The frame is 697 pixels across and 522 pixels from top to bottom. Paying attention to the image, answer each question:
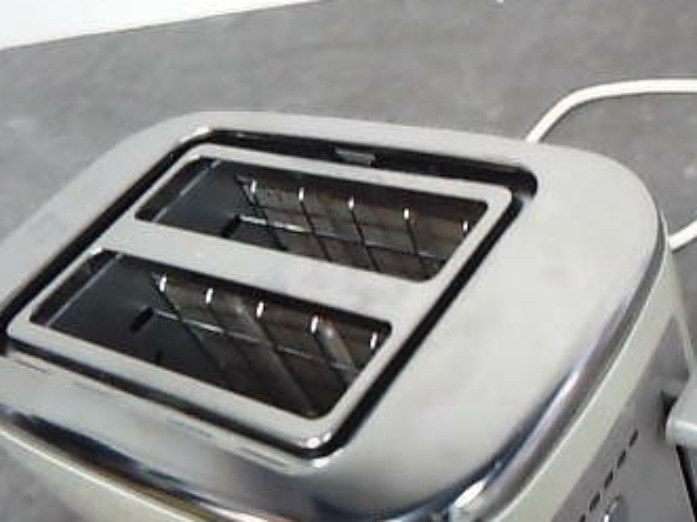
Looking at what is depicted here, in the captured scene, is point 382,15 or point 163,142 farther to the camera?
point 382,15

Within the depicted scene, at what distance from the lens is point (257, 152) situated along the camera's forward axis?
0.366m

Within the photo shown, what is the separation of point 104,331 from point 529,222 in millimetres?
166

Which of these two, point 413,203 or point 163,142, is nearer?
point 413,203

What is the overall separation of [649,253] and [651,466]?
0.065m

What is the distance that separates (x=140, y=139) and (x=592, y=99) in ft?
1.104

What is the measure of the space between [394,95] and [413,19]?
0.112 metres

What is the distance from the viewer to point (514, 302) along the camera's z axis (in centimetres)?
25.0

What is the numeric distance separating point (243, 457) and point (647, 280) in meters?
0.117

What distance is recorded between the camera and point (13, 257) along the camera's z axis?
0.373m

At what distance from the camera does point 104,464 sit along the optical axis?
27.5cm

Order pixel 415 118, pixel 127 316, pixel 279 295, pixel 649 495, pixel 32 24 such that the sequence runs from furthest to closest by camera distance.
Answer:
pixel 32 24
pixel 415 118
pixel 127 316
pixel 279 295
pixel 649 495

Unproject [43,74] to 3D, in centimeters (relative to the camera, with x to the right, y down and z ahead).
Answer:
(-30.4, -18.5, 103.4)

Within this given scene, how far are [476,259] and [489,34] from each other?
1.670 feet

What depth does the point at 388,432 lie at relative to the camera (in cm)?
23.4

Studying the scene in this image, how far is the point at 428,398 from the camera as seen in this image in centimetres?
23.7

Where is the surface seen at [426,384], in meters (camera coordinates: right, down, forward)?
(0.020, 0.031, 0.241)

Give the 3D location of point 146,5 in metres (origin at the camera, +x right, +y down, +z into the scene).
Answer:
(-0.195, -0.249, 1.001)

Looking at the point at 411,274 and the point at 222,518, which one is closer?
the point at 222,518

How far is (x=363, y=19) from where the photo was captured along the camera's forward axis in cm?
85.0

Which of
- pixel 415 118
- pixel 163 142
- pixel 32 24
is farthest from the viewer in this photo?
pixel 32 24

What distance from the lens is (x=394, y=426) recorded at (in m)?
0.234

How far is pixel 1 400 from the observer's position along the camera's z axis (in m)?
0.309
